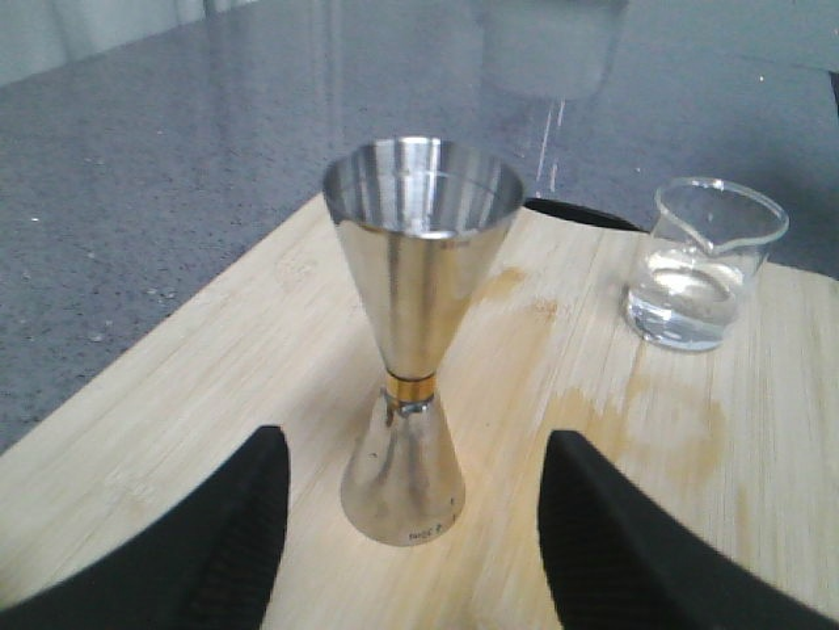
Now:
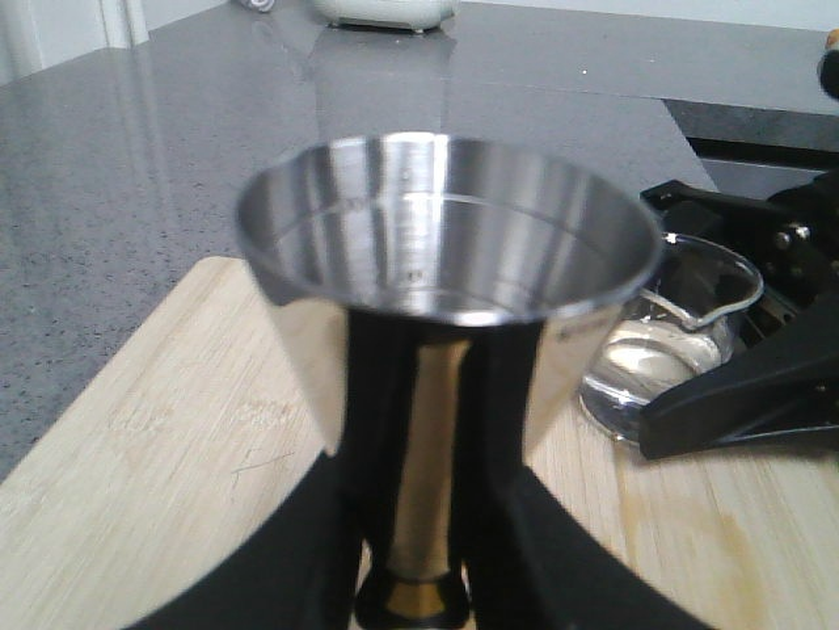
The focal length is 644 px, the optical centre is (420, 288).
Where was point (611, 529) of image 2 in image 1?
[615, 392]
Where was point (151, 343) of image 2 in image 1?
[309, 217]
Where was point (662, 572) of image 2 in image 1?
[644, 425]
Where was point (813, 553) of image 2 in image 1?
[778, 441]
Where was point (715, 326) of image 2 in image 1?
[743, 257]
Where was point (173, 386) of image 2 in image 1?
[320, 248]
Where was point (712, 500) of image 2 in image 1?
[708, 392]
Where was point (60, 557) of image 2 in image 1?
[237, 332]
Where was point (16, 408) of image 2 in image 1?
[216, 249]
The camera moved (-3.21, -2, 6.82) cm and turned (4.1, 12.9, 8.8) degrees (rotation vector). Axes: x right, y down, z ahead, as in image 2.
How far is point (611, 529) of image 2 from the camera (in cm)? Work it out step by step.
Same point in image 1: (615, 392)
Lens distortion: small
Corrected for the turn = (615, 392) rotated by (-4.1, -12.9, -8.8) degrees = (483, 415)
Shift in x = 483 - 611 = -128 px
Pixels from centre = 483 - 420 = 63 px
Depth = (focal length × move right - pixels from centre × move ahead) / shift = (644 × (-3.21) - 63 × 6.82) / (-128) = (-2067.24 - 429.66) / (-128) = -2496.9 / (-128) = 19.5 cm
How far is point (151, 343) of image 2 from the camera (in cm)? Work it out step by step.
Same point in image 1: (309, 217)
Lens distortion: small
Corrected for the turn = (309, 217) rotated by (-4.1, -12.9, -8.8) degrees = (145, 291)
Shift in y = 291 - 343 = -52 px
Pixels from centre = 291 - 288 = 3 px
Depth = (focal length × move down - pixels from centre × move ahead) / shift = (644 × (-2) - 3 × 6.82) / (-52) = (-1288 - 20.46) / (-52) = -1308.46 / (-52) = 25.2 cm
